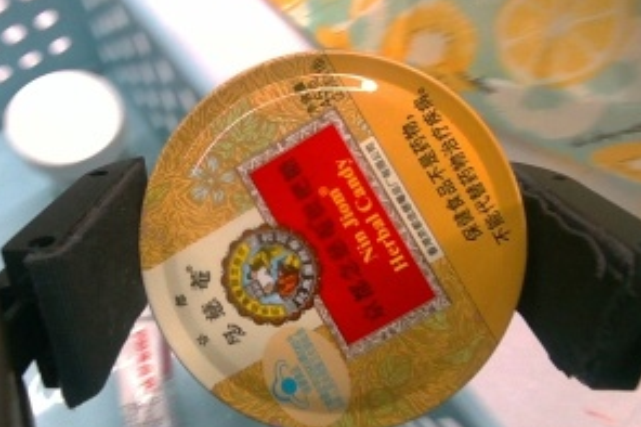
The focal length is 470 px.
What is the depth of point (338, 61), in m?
0.078
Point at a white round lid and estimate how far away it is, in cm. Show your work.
Location: (63, 118)
Edges: (5, 118), (122, 118)
Apparent span = 122 − 5 = 117 px
Physical span ≈ 4.1 cm
Depth = focal length × physical span / apparent span = 470 × 4.1 / 117 = 16.5 cm
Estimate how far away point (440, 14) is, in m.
0.219
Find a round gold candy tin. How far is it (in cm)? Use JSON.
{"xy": [332, 241], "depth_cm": 7.8}
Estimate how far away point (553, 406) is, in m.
0.209
